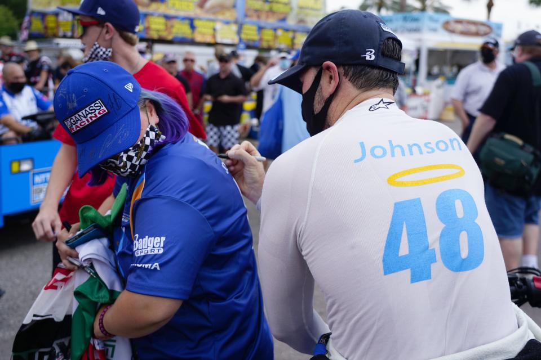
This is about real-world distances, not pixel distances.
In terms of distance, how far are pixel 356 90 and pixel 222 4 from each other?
19.0 m

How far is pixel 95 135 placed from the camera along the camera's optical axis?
5.27ft

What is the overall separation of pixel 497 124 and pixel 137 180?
3.07m

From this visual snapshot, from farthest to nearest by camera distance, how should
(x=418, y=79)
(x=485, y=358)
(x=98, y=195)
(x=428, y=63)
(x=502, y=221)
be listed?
1. (x=428, y=63)
2. (x=418, y=79)
3. (x=502, y=221)
4. (x=98, y=195)
5. (x=485, y=358)

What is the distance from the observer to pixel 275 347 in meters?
3.59

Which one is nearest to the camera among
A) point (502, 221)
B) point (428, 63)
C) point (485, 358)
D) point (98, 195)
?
point (485, 358)

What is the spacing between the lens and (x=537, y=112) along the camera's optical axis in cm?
365

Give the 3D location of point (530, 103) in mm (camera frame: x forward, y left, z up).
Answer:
(3656, -1817, 539)

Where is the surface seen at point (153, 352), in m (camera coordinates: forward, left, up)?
(1.67, 0.37, -0.55)

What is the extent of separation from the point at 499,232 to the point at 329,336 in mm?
2810

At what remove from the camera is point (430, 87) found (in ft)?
64.0

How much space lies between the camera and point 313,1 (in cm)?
2327

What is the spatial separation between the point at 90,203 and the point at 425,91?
1740 cm

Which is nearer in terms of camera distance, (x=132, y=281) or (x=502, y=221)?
(x=132, y=281)

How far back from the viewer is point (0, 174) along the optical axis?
5008mm

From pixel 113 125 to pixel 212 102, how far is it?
24.0 ft

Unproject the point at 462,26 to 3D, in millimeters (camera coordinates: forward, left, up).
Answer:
(21469, -7888, 6313)

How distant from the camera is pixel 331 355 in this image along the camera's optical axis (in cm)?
127

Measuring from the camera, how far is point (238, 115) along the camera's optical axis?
8766mm

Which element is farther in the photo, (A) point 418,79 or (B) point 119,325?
(A) point 418,79

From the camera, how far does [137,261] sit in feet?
4.78

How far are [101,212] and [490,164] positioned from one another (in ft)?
8.79

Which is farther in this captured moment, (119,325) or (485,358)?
(119,325)
